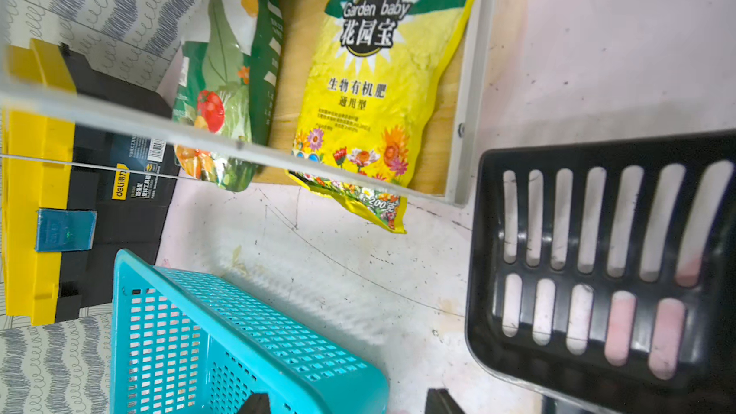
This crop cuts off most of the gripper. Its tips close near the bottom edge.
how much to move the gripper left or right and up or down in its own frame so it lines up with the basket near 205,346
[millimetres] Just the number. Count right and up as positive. [-188, -203]
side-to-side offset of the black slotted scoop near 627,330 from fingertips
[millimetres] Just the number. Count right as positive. 139
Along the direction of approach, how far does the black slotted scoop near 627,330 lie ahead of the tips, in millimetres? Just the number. 48
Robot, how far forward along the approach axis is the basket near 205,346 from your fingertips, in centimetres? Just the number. 23
